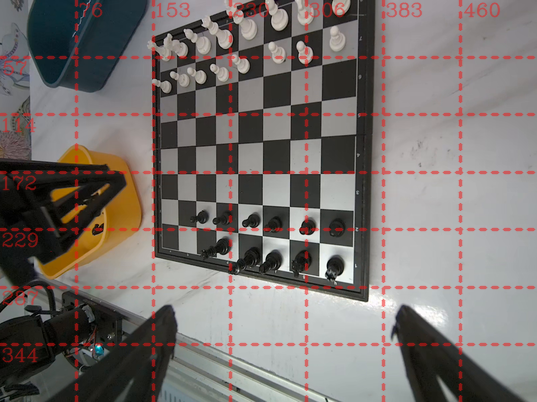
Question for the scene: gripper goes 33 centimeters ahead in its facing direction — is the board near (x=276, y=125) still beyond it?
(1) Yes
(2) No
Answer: (2) No
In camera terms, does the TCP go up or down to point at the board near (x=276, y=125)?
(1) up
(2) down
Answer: (1) up
